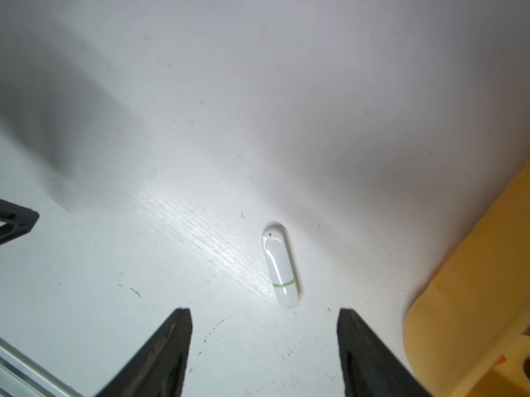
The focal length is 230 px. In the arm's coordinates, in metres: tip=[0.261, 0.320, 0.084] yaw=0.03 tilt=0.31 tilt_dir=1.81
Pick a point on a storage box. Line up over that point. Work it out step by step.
Storage box: pixel (502, 252)
Going straight down, the gripper lands at: (265, 248)
Gap right in the picture ~ 0.127 m
Gap up in the picture ~ 0.015 m
Picture right, in the arm's axes = (cos(yaw), sin(yaw)) = (cos(0.03), sin(0.03)) = (1.000, 0.030)
Picture up, in the arm's axes = (-sin(yaw), cos(yaw)) = (-0.030, 1.000)
Move = gap right * picture right + gap up * picture up = 0.127 * (1.000, 0.030) + 0.015 * (-0.030, 1.000) = (0.127, 0.019) m
Target = tip + move = (0.261, 0.320) + (0.127, 0.019) = (0.388, 0.339) m
Length of the move = sqrt(0.127**2 + 0.019**2) = 0.128 m
Lined up before moving (within 0.02 m)? 0.128 >= 0.02, so no
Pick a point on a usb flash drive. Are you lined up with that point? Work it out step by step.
Usb flash drive: pixel (279, 266)
Going straight down, the gripper lands at: (265, 248)
Gap right in the picture ~ 0.011 m
Gap up in the picture ~ -0.012 m
Picture right, in the arm's axes = (cos(yaw), sin(yaw)) = (cos(0.03), sin(0.03)) = (1.000, 0.030)
Picture up, in the arm's axes = (-sin(yaw), cos(yaw)) = (-0.030, 1.000)
Move = gap right * picture right + gap up * picture up = 0.011 * (1.000, 0.030) + (-0.012) * (-0.030, 1.000) = (0.011, -0.012) m
Target = tip + move = (0.261, 0.320) + (0.011, -0.012) = (0.272, 0.308) m
Length of the move = sqrt(0.011**2 + (-0.012)**2) = 0.016 m
Lined up (within 0.02 m)? 0.016 < 0.02, so yes
